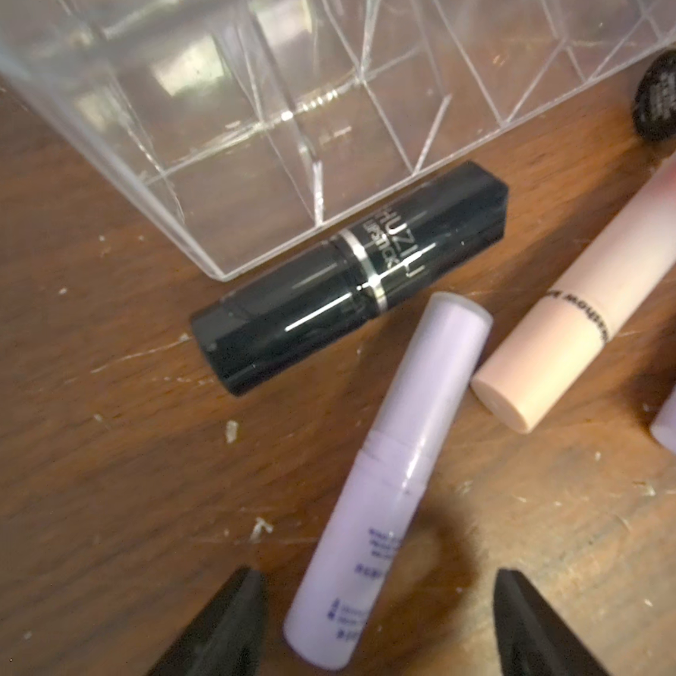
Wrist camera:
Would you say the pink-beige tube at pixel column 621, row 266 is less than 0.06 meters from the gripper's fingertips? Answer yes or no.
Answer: no
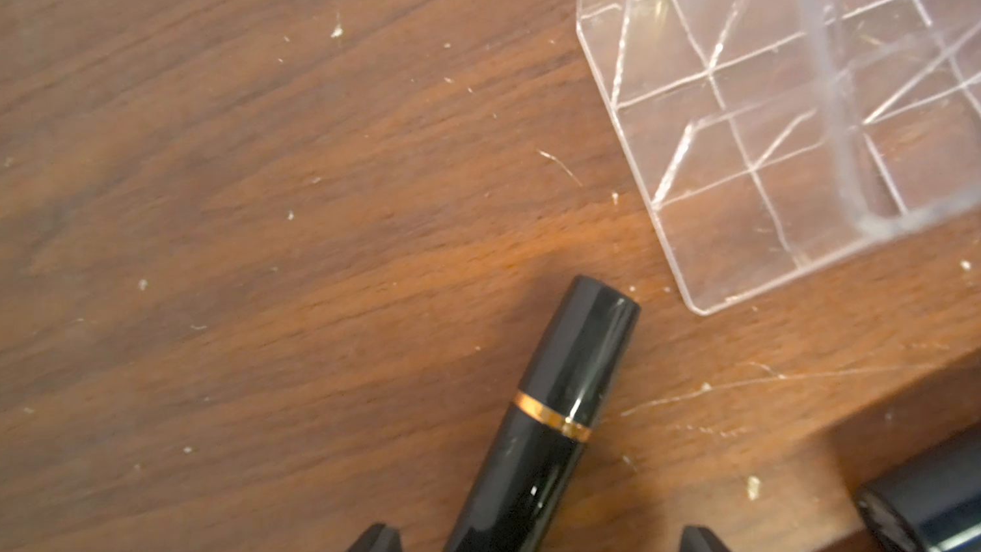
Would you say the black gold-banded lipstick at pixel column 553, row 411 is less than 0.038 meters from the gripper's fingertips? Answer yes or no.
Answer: yes
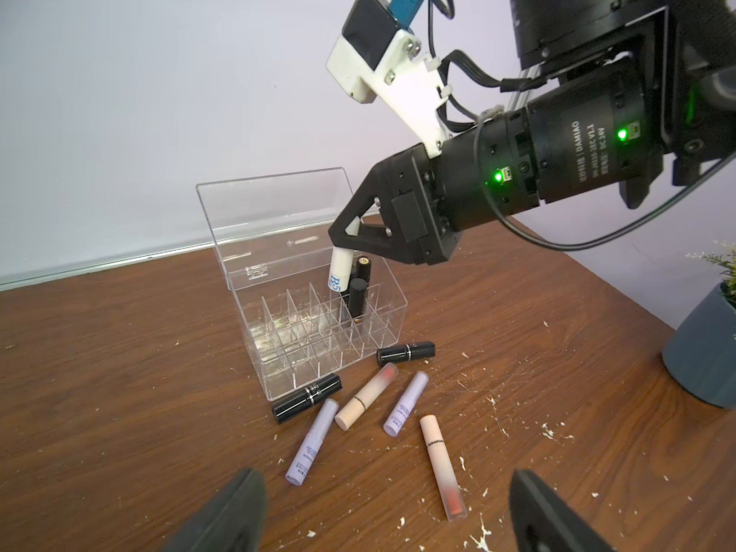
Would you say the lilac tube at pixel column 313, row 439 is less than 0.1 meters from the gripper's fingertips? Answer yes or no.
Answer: no
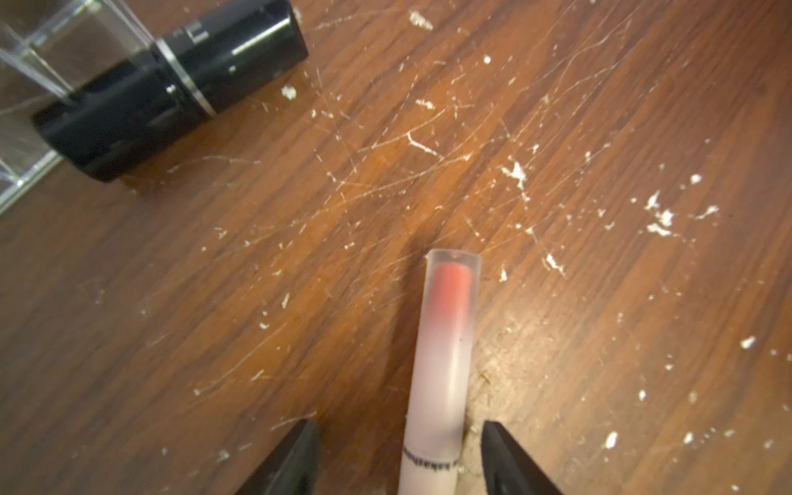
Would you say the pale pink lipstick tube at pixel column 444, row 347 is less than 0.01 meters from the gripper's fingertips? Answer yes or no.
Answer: no
